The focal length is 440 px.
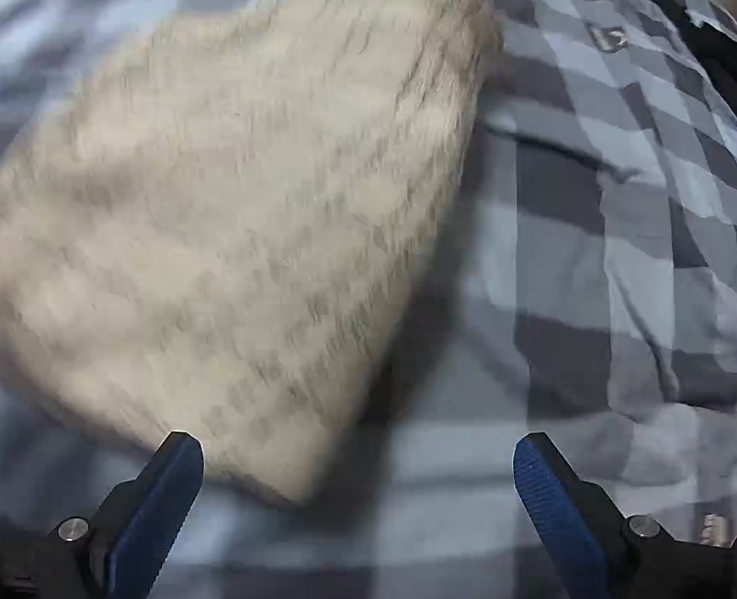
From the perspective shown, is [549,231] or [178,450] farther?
[549,231]

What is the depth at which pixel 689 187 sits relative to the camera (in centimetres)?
27.8

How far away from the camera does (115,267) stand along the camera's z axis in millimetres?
154

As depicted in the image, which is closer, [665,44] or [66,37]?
[66,37]

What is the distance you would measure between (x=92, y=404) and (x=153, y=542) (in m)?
0.097

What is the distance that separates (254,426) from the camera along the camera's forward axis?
0.137 m

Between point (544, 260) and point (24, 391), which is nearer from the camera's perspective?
point (24, 391)

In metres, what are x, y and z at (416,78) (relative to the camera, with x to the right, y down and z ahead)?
(0.022, -0.100, 0.179)

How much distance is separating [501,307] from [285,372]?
118 millimetres

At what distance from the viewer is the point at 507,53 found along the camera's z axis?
309 millimetres

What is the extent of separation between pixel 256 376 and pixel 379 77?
138mm

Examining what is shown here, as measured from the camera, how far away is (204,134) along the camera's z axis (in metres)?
0.177

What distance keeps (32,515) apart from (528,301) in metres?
0.265

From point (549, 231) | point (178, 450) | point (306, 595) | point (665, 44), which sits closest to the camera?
point (178, 450)

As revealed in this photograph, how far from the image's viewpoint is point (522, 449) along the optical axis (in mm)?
104

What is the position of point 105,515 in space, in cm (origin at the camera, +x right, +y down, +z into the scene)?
(-4.9, 4.0, 6.4)

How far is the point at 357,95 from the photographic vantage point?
17.7 centimetres

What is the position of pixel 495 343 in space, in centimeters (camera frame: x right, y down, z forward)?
(6.1, 2.0, 20.2)

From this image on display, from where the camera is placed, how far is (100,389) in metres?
0.141

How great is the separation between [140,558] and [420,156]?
0.162 meters

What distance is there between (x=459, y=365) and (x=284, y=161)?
117 millimetres

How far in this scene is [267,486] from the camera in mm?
136

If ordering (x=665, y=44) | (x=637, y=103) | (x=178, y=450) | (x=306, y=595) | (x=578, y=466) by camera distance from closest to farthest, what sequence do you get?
(x=178, y=450)
(x=306, y=595)
(x=578, y=466)
(x=637, y=103)
(x=665, y=44)
